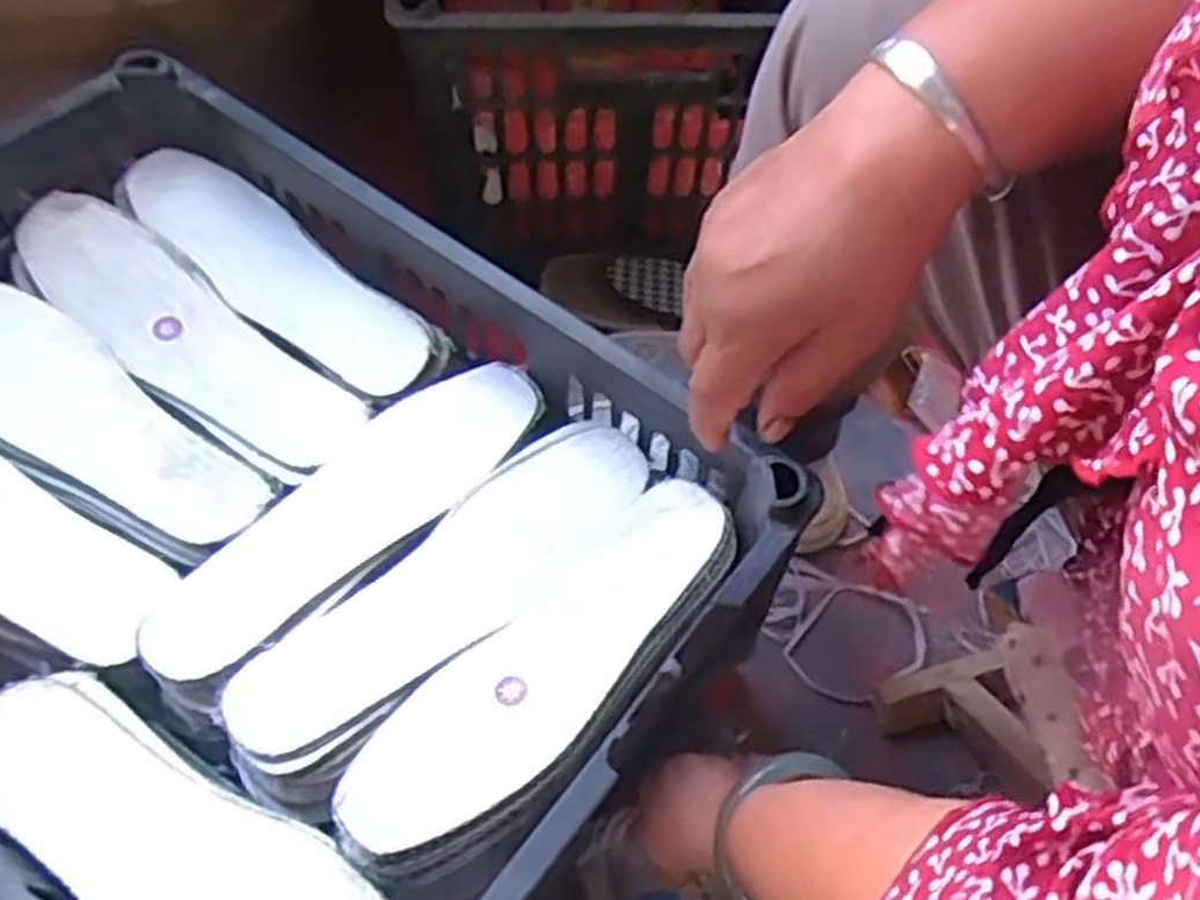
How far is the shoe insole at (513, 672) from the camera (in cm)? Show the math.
Edge pixels: (341, 838), (726, 531)
Real size ≈ 22.9 cm
Size in pixels = √((726 - 341)² + (838 - 531)²) = 492 px
Focal length ≈ 930 px
Distance from the camera = focal length · real size / size in pixels = 930 · 22.9 / 492 = 43.3 cm
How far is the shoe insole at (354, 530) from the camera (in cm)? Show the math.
Edge pixels: (143, 663), (526, 376)
Real size ≈ 25.1 cm
Size in pixels = √((526 - 143)² + (663 - 376)²) = 479 px
Distance from the camera = focal length · real size / size in pixels = 930 · 25.1 / 479 = 48.7 cm
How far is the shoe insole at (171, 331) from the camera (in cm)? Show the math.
Edge pixels: (29, 211), (334, 456)
Real size ≈ 22.2 cm
Size in pixels = √((334 - 29)² + (456 - 211)²) = 391 px
Distance from the camera = focal length · real size / size in pixels = 930 · 22.2 / 391 = 52.8 cm
